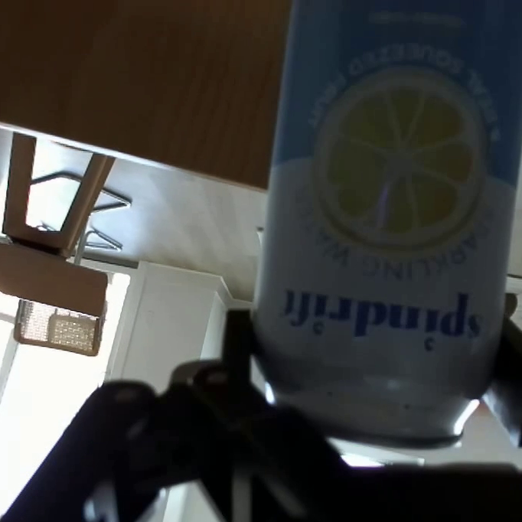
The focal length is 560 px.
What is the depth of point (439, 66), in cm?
11.9
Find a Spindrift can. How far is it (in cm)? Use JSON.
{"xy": [380, 288], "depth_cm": 12.3}
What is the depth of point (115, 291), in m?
5.04
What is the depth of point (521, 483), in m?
0.09
